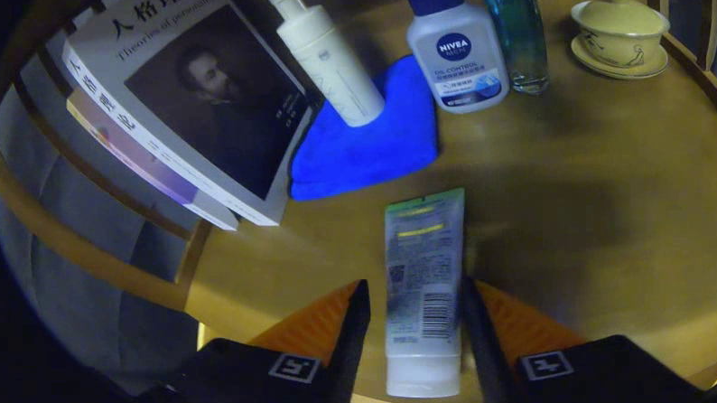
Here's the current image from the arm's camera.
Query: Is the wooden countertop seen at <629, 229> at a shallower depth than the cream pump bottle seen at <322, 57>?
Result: yes
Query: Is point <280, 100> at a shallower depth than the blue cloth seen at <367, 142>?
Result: no
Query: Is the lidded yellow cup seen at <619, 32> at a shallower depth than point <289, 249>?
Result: yes
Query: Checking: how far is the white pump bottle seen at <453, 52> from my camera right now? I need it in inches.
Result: 6.5 in
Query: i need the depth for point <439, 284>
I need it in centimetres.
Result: 14.0 cm
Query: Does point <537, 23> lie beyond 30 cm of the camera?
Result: no
